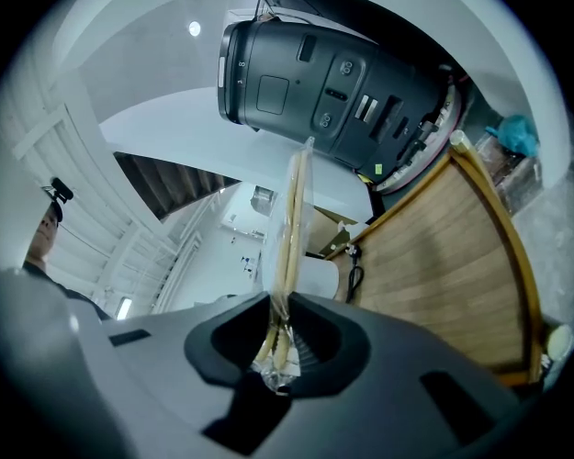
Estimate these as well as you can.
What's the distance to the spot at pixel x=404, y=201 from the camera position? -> 21.5 centimeters
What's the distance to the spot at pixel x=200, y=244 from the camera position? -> 308.1 centimeters
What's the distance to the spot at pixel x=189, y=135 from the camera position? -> 68.7 centimeters
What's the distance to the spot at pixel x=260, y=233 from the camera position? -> 354.8 centimeters
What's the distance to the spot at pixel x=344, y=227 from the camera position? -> 67.2 centimeters
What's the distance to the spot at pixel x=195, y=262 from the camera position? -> 284.1 centimeters
